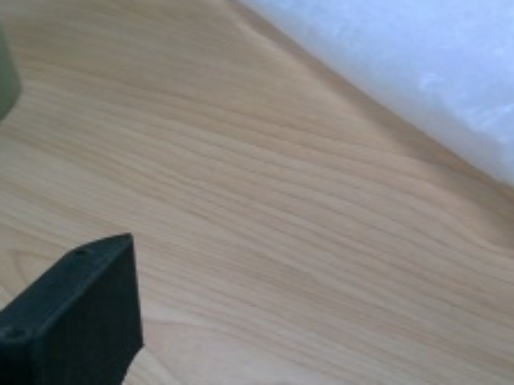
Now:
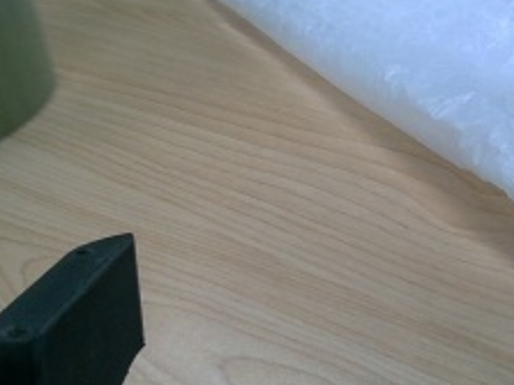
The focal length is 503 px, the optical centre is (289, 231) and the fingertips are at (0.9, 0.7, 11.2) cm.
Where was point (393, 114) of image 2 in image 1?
[429, 125]
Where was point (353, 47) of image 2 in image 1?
[384, 53]
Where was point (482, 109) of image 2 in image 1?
out of view
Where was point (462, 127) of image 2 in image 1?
[504, 141]
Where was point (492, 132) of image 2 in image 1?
out of view
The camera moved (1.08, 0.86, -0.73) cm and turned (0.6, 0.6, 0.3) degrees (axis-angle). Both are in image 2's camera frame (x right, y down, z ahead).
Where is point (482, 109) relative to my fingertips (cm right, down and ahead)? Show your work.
Same point in image 1: out of view, so can't triangulate
Depth by eye ~ 22.5 cm
Right of the camera = (x - centre x) * depth / focal length = (482 - 289) * 22.5 / 503 = 8.6 cm
Down from the camera = (y - centre y) * depth / focal length = (109 - 231) * 22.5 / 503 = -5.5 cm
From the fingertips = (right, down, depth) - fingertips = (8.6, -5.5, 22.5) - (0.9, 0.7, 11.2) = (7.7, -6.2, 11.3) cm
Would closing now pinch that exact spot? no
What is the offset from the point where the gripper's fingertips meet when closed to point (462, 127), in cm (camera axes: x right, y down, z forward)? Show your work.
Same point in image 1: (504, 141)
Lens distortion: small
Corrected for the turn = (504, 141) rotated by (-0.6, -0.6, -0.3) degrees = (497, 146)
Parallax in x = 497 - 462 = 35 px
Pixels from centre = 497 - 289 = 208 px
Depth = (focal length * move right - pixels from centre * move ahead) / parallax = (503 * 1.08 - 208 * (-0.73)) / 35 = (543.24 - (-151.84)) / 35 = 695.08 / 35 = 19.9 cm
Right of the camera = (x - centre x) * depth / focal length = (462 - 289) * 19.9 / 503 = 6.8 cm
Down from the camera = (y - centre y) * depth / focal length = (127 - 231) * 19.9 / 503 = -4.1 cm
From the fingertips = (right, down, depth) - fingertips = (6.8, -4.1, 19.9) - (0.9, 0.7, 11.2) = (5.9, -4.8, 8.7) cm
Would closing now pinch that exact spot? no
